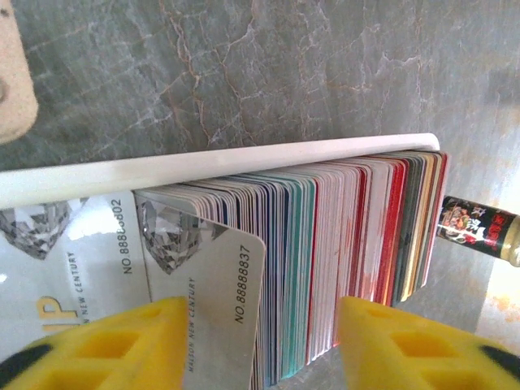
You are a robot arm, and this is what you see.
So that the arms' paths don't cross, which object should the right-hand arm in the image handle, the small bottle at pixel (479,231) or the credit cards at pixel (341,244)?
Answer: The small bottle
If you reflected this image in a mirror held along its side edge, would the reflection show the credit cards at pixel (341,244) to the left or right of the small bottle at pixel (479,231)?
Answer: Right
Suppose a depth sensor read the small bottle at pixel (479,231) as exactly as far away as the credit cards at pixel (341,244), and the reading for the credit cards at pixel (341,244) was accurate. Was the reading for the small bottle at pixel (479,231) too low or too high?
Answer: Too low
